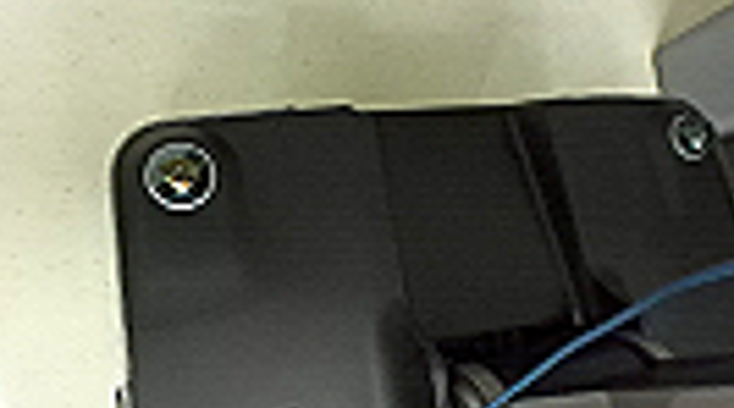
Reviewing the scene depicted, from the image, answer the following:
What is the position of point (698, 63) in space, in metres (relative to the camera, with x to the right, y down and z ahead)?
(0.584, -0.248, 0.883)

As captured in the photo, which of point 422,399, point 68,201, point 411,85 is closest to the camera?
point 422,399

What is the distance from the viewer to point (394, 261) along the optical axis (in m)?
0.434

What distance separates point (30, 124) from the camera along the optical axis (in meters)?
0.647

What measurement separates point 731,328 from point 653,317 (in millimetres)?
110

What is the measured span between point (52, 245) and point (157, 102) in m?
0.227

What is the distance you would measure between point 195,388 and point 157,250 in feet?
0.366

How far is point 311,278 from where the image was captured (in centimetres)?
41.9

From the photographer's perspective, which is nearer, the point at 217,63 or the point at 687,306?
the point at 687,306

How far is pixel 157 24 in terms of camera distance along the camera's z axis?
70.9 centimetres

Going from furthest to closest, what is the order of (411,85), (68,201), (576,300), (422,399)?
(411,85), (68,201), (576,300), (422,399)

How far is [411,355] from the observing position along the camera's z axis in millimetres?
404

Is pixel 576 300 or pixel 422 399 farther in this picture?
pixel 576 300

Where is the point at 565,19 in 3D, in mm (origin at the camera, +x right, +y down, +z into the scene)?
(362, -337, 919)

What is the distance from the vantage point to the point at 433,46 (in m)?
0.835

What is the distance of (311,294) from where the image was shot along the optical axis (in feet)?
1.363

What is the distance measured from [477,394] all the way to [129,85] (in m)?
0.598

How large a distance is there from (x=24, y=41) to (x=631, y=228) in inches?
30.25

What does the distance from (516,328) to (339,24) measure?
1.784 feet

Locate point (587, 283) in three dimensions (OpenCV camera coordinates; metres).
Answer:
(0.216, 0.079, 0.485)

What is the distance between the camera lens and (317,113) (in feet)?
1.498

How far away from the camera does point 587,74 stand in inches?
36.05

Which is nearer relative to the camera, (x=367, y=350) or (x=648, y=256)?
(x=367, y=350)
